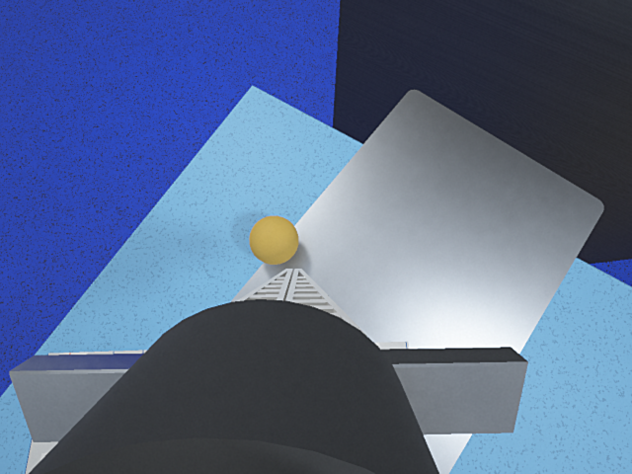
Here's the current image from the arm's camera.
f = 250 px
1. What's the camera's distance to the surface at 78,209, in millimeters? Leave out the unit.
1236
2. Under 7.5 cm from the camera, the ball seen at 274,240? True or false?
False
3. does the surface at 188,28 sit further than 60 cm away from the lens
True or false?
True
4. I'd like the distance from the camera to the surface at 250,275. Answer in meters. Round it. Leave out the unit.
0.22
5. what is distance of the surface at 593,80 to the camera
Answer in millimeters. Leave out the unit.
269
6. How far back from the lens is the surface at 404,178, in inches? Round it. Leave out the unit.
9
